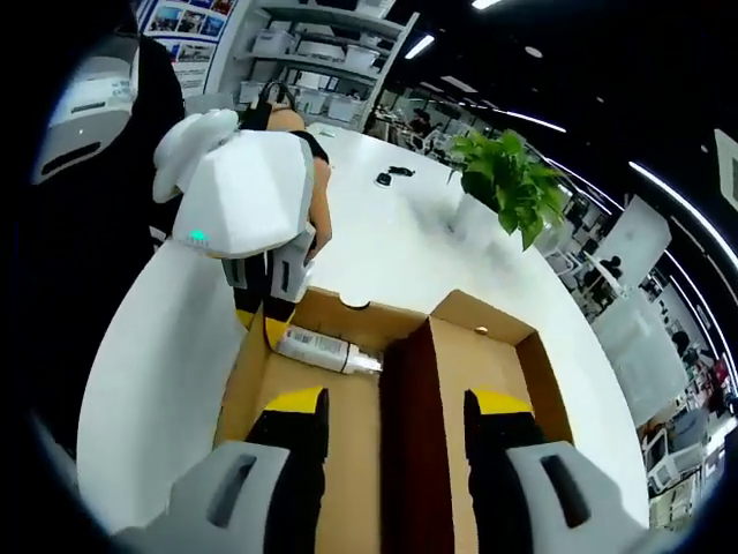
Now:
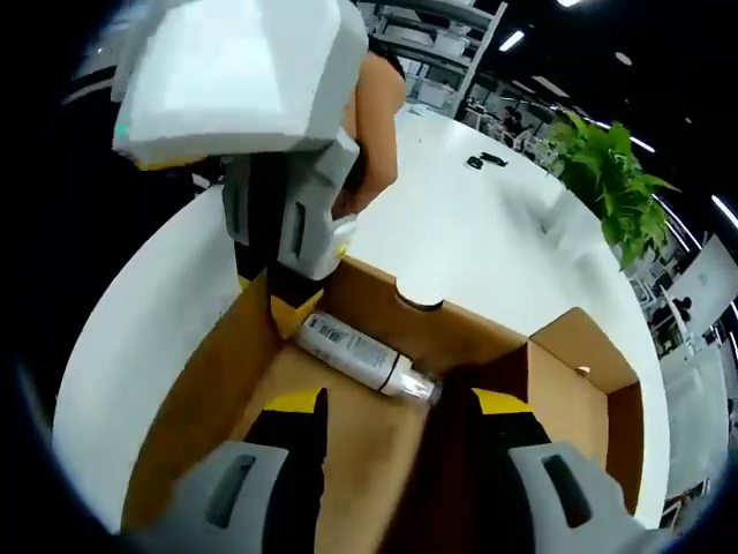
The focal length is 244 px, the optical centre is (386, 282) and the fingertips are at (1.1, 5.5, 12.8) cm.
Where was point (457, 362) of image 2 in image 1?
[389, 341]
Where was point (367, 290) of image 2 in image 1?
[321, 304]
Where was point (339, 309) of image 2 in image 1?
[304, 320]
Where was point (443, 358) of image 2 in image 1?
[379, 340]
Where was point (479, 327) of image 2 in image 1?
[395, 314]
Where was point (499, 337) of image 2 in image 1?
[411, 318]
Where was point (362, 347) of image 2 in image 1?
[324, 344]
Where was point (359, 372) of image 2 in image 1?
[325, 361]
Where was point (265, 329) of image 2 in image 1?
[263, 344]
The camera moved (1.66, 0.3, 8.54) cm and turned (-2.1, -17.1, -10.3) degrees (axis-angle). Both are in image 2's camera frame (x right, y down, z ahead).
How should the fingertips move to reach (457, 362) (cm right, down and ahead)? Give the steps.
Match in image 1: (389, 341)
Lens distortion: too large to triangulate
Estimated depth ≈ 16.4 cm
Right of the camera ≈ 5.1 cm
Down from the camera ≈ 5.8 cm
From the fingertips = (right, down, depth) - fingertips = (5.1, 5.8, 16.4) - (1.1, 5.5, 12.8) = (4.0, 0.3, 3.6) cm
If I closed now, would that point be between the fingertips? no
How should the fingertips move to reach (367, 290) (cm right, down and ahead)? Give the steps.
Match in image 1: (321, 304)
Lens distortion: too large to triangulate
Estimated depth ≈ 14.3 cm
Right of the camera = (x - centre x) * depth / focal length = (367 - 386) * 14.3 / 244 = -1.1 cm
Down from the camera = (y - centre y) * depth / focal length = (290 - 282) * 14.3 / 244 = 0.5 cm
From the fingertips = (right, down, depth) - fingertips = (-1.1, 0.5, 14.3) - (1.1, 5.5, 12.8) = (-2.2, -5.0, 1.5) cm
If I closed now, would that point be between the fingertips? no
